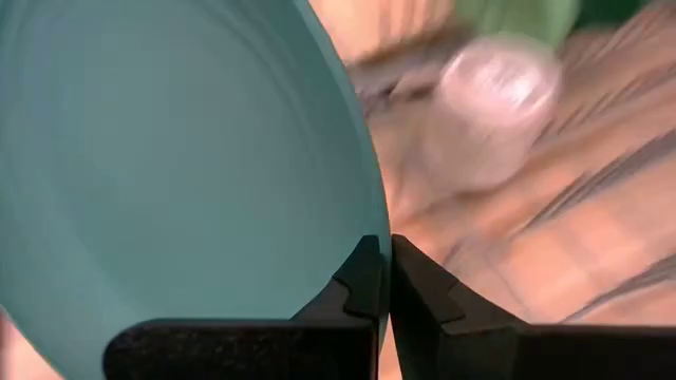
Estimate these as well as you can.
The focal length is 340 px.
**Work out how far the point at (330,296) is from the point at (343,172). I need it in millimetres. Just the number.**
53

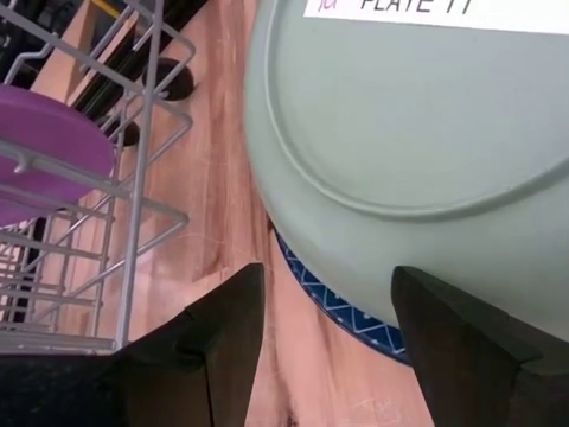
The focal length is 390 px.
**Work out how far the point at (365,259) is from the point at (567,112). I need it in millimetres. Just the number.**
65

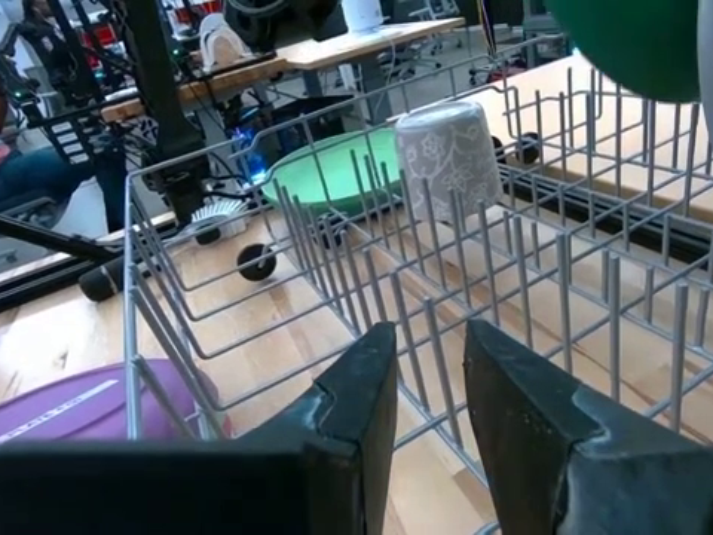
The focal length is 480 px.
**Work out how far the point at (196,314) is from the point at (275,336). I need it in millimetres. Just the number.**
118

